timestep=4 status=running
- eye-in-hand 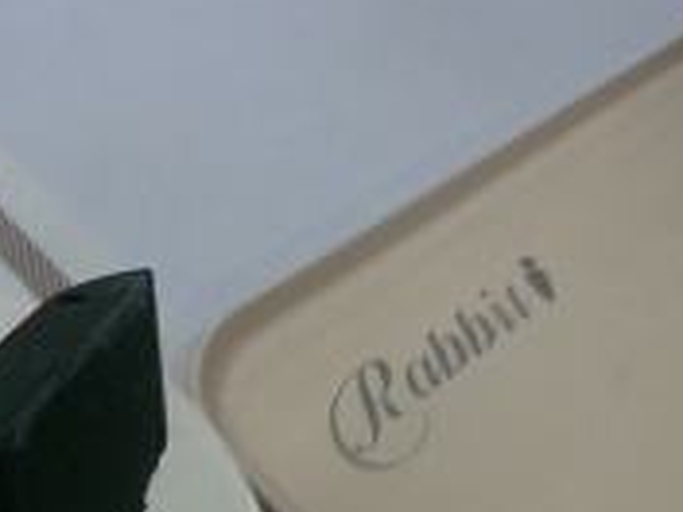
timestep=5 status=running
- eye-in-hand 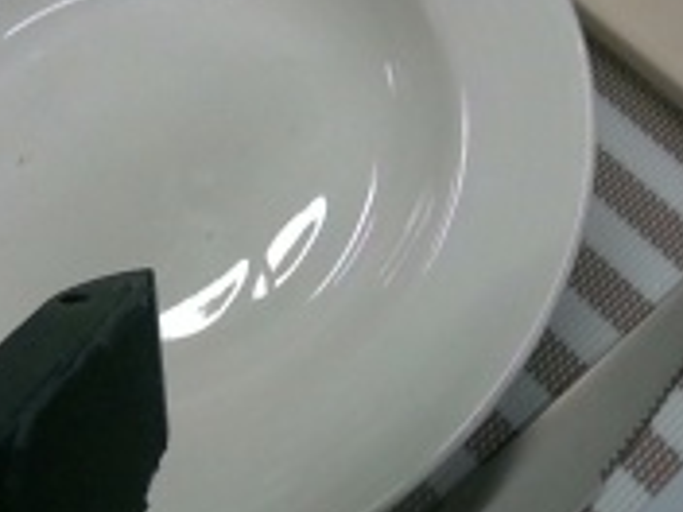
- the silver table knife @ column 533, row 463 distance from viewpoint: 7.2 in
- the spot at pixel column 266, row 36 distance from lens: 8.8 in
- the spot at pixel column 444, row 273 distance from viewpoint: 7.0 in
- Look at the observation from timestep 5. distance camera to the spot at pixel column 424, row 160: 7.7 in
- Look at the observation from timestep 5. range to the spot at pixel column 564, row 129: 7.0 in
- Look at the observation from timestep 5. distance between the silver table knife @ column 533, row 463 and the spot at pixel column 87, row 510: 5.0 in
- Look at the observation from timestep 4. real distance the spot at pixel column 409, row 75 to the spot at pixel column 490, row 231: 4.0 in
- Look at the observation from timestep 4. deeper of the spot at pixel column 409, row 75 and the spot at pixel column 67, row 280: the spot at pixel column 409, row 75
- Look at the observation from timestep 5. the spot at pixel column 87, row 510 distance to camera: 3.1 in
